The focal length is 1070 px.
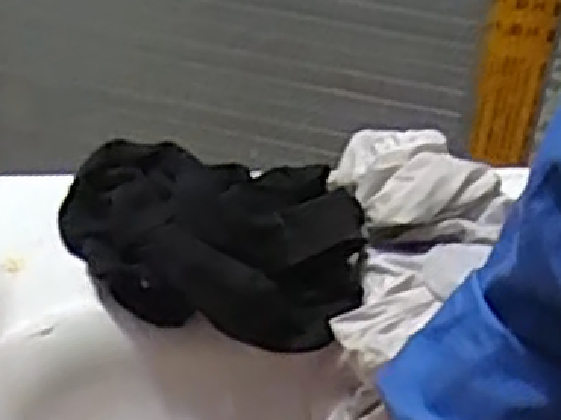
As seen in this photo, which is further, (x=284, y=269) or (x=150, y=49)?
(x=150, y=49)

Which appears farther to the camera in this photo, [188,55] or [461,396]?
[188,55]

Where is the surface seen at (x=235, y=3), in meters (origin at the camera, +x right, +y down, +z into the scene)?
(-0.039, -0.179, 0.948)

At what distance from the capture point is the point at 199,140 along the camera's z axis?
1.021m

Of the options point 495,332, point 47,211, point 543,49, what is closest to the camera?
point 495,332

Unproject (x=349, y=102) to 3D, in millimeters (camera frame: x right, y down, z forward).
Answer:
(63, -97, 979)

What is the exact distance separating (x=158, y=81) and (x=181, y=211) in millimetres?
419

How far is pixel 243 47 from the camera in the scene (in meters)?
0.969

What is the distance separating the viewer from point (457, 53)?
2.969ft

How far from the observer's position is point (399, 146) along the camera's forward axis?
64.9 cm

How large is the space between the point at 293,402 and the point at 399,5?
1.350 ft

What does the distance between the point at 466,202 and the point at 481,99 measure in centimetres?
31.7

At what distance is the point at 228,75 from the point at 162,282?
0.434m

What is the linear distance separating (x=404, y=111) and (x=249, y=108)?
142mm

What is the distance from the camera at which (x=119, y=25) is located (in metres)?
0.978

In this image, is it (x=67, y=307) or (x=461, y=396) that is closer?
(x=461, y=396)

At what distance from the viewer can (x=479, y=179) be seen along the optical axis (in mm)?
627

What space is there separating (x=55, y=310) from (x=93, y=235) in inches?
1.96

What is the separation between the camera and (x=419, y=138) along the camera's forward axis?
66.2cm

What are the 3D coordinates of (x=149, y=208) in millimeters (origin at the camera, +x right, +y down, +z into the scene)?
(-74, -1, 603)

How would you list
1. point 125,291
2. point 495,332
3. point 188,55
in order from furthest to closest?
point 188,55 > point 125,291 > point 495,332

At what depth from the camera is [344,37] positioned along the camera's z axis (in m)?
0.937

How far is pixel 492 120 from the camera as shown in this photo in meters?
0.928
